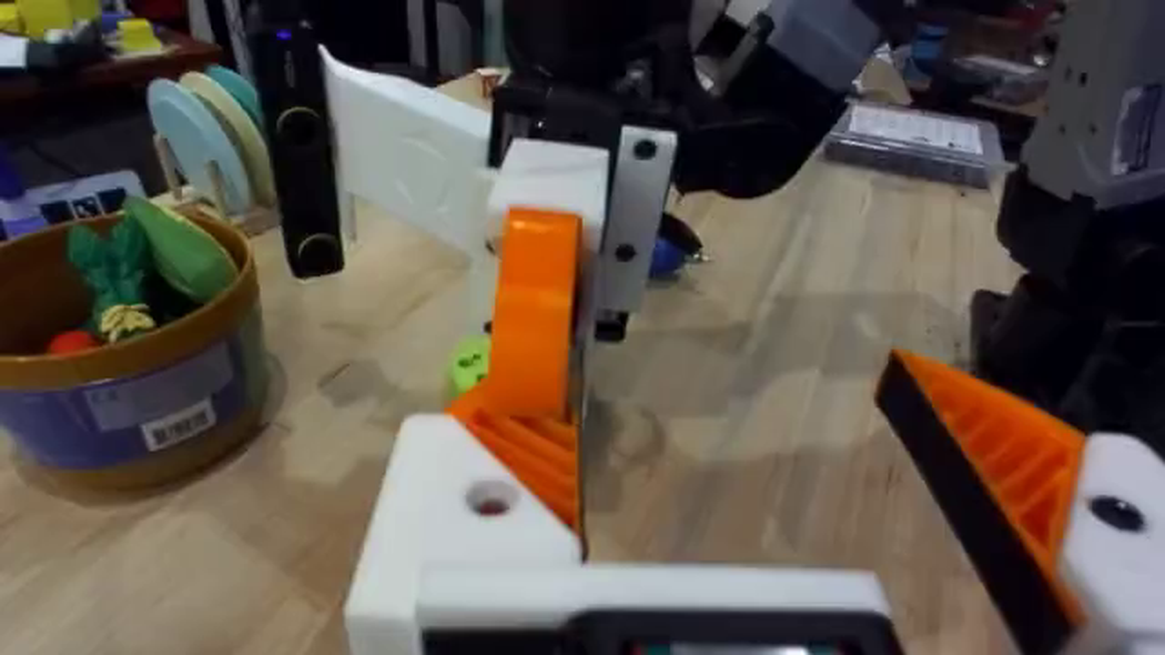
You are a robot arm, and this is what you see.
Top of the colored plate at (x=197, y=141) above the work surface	11.1 cm
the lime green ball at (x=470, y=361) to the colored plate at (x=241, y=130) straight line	29.1 cm
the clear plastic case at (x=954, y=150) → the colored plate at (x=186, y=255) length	79.2 cm
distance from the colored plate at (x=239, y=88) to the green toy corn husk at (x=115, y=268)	26.6 cm
